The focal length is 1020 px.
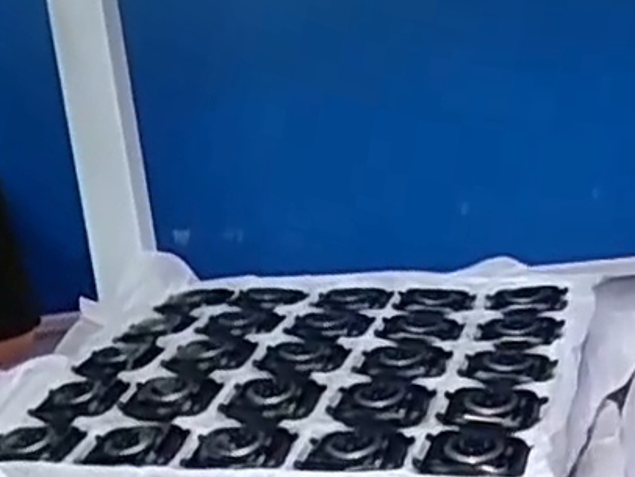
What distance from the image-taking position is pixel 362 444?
0.448m

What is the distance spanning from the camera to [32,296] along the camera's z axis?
4.319ft

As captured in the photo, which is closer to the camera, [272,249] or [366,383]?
[366,383]

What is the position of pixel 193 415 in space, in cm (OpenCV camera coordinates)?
(-6.1, 8.7, 50.8)

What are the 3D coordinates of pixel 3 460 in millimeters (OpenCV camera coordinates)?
(-147, 104, 486)

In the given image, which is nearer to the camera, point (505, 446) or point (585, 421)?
point (505, 446)

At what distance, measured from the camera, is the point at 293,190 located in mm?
1073

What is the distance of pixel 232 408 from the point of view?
50.5 centimetres

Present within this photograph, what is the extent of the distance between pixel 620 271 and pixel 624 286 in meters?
0.019

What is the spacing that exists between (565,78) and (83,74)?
0.370 m

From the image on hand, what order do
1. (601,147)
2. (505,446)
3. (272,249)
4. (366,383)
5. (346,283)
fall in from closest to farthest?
(505,446) < (366,383) < (346,283) < (601,147) < (272,249)

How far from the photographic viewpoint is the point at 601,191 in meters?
1.014

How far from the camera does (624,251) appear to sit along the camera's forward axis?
113.3 cm

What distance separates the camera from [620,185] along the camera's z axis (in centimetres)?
100.6

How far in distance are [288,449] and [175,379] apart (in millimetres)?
100

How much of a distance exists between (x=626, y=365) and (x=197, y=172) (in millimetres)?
605

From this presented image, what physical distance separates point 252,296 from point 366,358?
128 millimetres

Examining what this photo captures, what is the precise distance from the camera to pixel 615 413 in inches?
21.48

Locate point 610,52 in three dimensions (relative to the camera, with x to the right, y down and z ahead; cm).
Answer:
(21.8, -13.8, 75.3)

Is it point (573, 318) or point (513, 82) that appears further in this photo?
point (513, 82)

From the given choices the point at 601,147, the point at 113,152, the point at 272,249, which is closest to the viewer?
the point at 113,152

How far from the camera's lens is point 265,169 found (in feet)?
3.421

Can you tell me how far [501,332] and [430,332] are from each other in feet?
0.129
